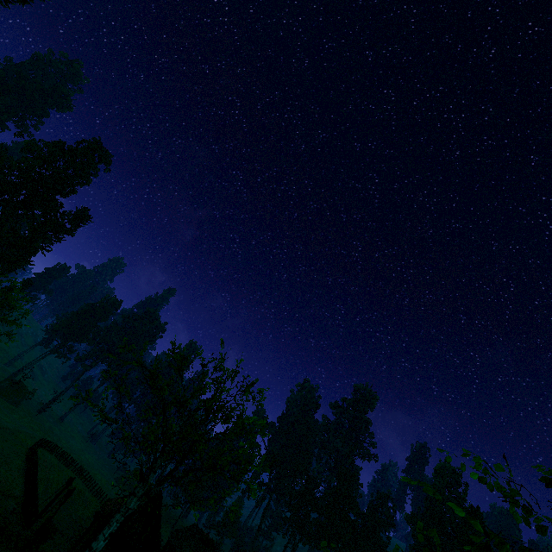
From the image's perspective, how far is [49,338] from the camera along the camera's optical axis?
7988cm

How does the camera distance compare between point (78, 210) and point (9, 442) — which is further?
point (78, 210)

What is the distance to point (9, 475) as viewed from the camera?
2691 cm

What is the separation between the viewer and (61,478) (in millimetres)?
39969

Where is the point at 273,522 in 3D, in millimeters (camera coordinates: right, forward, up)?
(-614, 78625, -70148)

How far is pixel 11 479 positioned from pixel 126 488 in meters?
53.1

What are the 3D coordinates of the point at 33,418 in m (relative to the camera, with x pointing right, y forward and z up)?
(-50.80, 57.75, -29.87)

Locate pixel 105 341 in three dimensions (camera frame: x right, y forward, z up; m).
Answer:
(-47.99, 77.75, -18.59)

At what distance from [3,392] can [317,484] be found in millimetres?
69590

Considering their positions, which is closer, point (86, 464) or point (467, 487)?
point (86, 464)

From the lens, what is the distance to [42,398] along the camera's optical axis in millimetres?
78188

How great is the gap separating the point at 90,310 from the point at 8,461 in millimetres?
52394

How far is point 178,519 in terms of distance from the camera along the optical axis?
224ft

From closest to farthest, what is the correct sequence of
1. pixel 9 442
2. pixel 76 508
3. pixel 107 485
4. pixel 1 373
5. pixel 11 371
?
1. pixel 9 442
2. pixel 76 508
3. pixel 107 485
4. pixel 1 373
5. pixel 11 371

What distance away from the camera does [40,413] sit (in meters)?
66.6

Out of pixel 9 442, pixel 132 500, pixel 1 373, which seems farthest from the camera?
pixel 1 373

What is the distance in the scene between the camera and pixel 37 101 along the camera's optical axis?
79688 mm

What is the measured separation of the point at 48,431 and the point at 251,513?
57.0 meters

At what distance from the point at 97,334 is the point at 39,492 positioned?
49.7 m

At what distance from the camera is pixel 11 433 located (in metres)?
35.7

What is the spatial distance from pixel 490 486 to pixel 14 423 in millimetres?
60565

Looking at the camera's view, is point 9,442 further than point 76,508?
No

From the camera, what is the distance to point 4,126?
7588 centimetres
